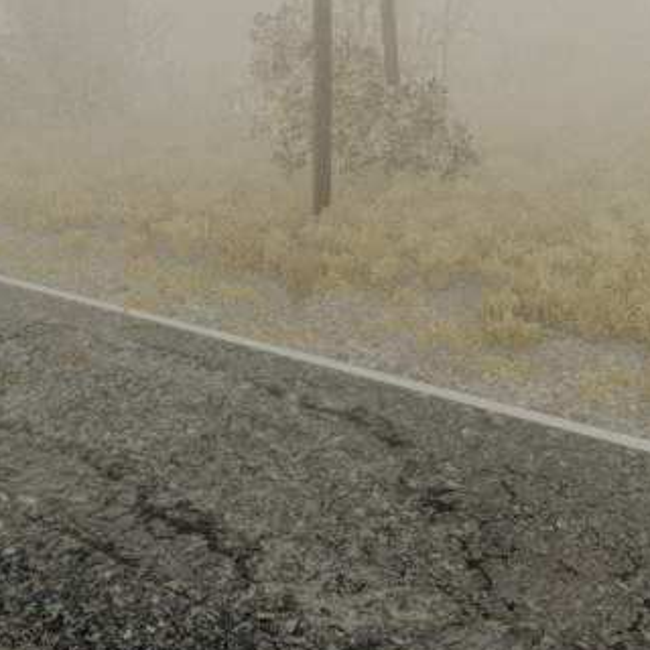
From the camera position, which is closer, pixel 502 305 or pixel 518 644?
pixel 518 644

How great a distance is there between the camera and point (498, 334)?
6.66m

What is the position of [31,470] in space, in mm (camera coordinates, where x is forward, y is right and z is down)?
(4782, -2206, 1104)

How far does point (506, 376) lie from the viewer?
6.09 m

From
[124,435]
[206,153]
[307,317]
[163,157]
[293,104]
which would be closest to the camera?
[124,435]

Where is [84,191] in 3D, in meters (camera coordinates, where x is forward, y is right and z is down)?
(13.92, -5.05, -2.73)

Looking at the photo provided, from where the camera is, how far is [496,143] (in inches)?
588

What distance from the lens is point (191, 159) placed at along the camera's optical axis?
1611cm

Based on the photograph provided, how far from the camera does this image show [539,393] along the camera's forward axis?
574cm

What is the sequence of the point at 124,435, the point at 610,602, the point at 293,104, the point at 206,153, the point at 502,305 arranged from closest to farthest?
the point at 610,602 < the point at 124,435 < the point at 502,305 < the point at 293,104 < the point at 206,153

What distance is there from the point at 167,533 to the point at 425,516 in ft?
5.43

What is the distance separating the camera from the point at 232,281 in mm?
8881

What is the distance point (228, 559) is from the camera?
12.4 feet

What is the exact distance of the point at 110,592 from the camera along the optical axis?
11.8 feet

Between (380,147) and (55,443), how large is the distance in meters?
8.73

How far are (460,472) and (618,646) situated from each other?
5.21 feet

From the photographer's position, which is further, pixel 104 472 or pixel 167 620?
pixel 104 472

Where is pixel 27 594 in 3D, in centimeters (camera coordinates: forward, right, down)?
(363, -173, 157)

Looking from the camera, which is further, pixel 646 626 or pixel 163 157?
pixel 163 157

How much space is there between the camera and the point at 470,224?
31.0ft

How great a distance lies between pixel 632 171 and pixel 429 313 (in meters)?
6.32

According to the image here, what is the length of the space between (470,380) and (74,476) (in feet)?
11.5

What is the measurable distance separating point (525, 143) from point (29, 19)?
54.6 feet
